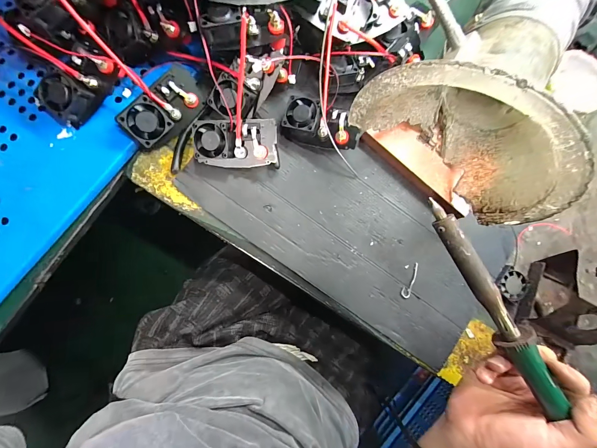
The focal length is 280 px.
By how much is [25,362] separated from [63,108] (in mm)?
1020

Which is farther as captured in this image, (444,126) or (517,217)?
(444,126)

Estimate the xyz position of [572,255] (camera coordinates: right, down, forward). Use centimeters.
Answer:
(33.6, 3.9, 34.7)

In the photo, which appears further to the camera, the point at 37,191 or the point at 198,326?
the point at 198,326

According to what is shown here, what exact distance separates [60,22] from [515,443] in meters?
0.59

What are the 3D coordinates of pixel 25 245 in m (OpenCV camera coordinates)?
(-0.298, 0.023, 0.309)

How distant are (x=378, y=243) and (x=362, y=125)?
0.15 meters

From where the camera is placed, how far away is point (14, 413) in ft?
2.79

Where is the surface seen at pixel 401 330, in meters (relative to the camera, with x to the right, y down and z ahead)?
(0.130, 0.135, 0.358)

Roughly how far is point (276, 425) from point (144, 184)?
0.33 meters

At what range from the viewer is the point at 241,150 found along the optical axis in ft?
1.08

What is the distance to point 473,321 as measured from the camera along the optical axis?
37.4 centimetres

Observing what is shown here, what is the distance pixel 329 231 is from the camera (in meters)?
0.36

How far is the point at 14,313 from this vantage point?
31.7 centimetres

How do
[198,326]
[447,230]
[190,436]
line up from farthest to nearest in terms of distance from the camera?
1. [198,326]
2. [190,436]
3. [447,230]

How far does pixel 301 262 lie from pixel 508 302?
0.957ft

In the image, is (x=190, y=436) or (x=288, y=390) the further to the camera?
(x=288, y=390)

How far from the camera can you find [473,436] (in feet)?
0.88

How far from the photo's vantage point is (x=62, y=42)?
1.018 feet

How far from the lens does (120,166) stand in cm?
33.4

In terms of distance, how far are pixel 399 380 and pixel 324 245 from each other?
733 mm

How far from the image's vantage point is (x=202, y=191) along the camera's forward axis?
1.131 feet

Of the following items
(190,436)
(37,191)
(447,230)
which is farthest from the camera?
(37,191)
